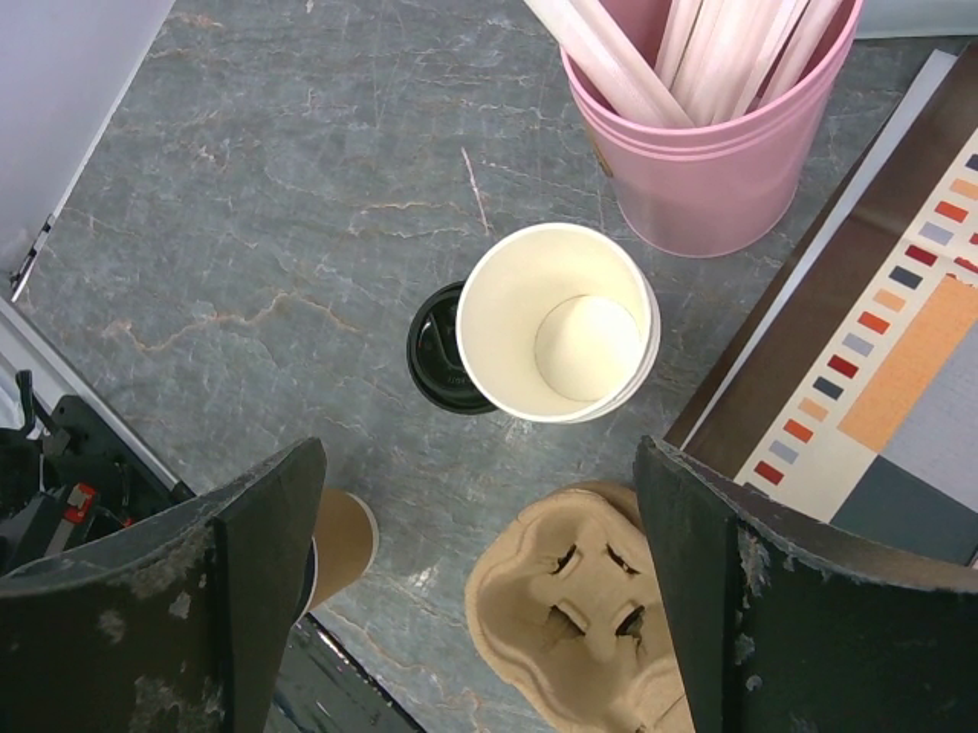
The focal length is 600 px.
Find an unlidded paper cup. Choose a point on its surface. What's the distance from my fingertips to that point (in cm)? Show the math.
Where the fingertips would meet: pixel (478, 451), depth ≈ 14.9 cm
Unlidded paper cup: pixel (558, 321), depth ≈ 34.9 cm
Ahead = object depth − fingertip depth = 34.9 − 14.9 = 20.0 cm
Right of the fingertips ≈ 4.4 cm
Down from the fingertips ≈ -4.8 cm
Total distance = √(ahead² + right² + down²) = √(20.0² + 4.4² + (-4.8)²) = 21.0 cm
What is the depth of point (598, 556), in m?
0.320
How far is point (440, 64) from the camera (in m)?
0.435
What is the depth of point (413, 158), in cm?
43.5
